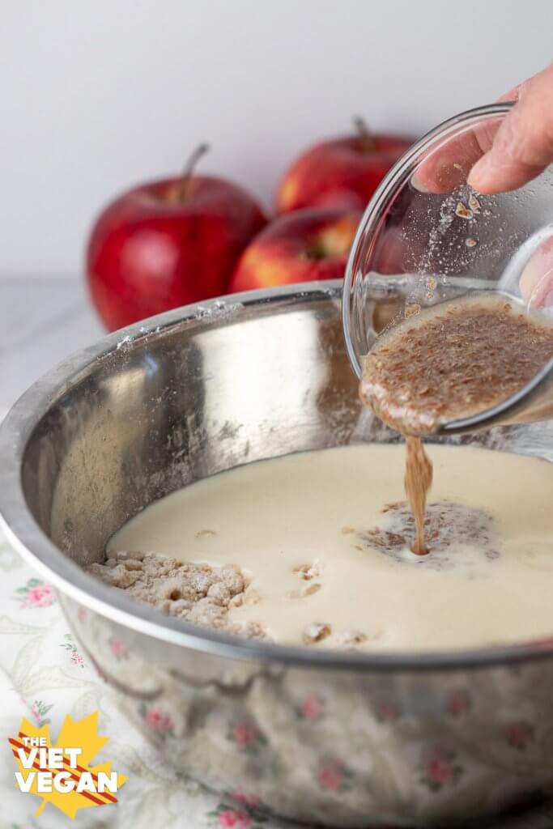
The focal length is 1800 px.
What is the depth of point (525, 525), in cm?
57.7
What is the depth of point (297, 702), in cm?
44.9
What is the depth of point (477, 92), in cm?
78.9
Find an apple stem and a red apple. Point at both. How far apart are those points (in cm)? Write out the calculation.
Apple stem: at (186, 176), depth ≈ 77.1 cm
Red apple: at (168, 244), depth ≈ 75.3 cm
Difference across the image ≈ 3.2 cm
Depth difference = 77.1 - 75.3 = 1.8 cm
Total distance = √(difference across the image² + depth difference²) = √(3.2² + 1.8²) = 3.7 cm
